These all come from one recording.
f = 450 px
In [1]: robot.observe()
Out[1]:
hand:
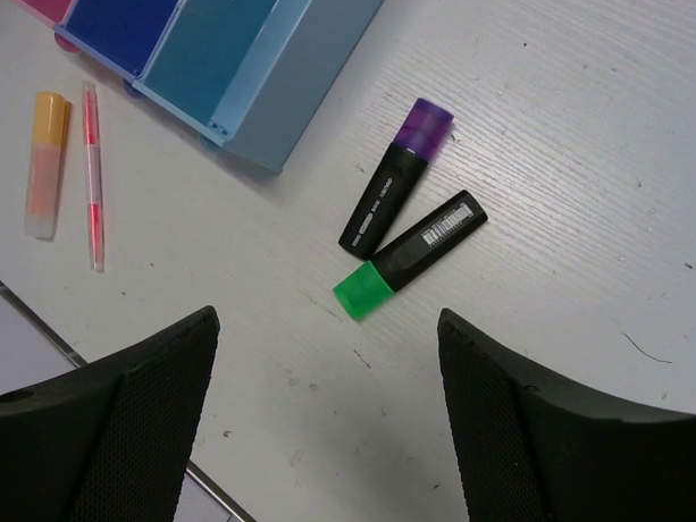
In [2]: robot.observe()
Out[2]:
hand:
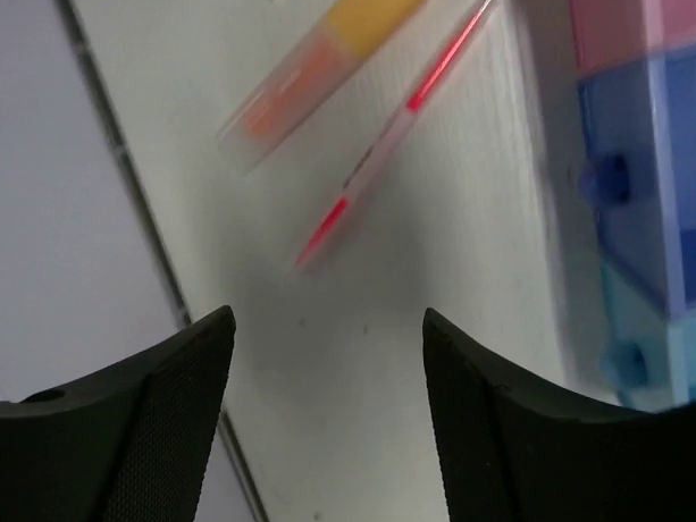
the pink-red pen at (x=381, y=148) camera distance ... 0.21 m.
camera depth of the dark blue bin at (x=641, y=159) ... 0.13 m.
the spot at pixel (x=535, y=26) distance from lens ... 0.18 m.
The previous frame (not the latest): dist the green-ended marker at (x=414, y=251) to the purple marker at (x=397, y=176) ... 0.05 m.
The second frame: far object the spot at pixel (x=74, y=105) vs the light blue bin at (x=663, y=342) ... The spot at pixel (x=74, y=105).
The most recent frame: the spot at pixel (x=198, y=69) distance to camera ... 0.22 m.
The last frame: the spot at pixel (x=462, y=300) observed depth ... 0.22 m.
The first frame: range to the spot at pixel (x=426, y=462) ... 0.28 m.
